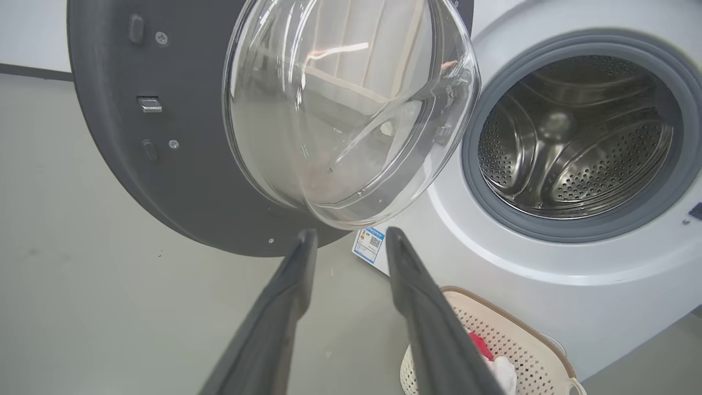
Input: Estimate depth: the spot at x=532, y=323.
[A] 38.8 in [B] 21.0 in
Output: [B]
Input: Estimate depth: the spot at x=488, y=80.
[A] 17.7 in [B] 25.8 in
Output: [A]
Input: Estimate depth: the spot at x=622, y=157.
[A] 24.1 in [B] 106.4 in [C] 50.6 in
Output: [A]
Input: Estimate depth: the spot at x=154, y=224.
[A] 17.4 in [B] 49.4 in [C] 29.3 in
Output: [C]
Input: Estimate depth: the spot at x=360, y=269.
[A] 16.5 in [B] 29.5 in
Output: [B]
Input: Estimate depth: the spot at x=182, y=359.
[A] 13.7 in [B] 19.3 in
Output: [B]
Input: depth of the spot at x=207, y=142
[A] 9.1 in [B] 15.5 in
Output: [A]
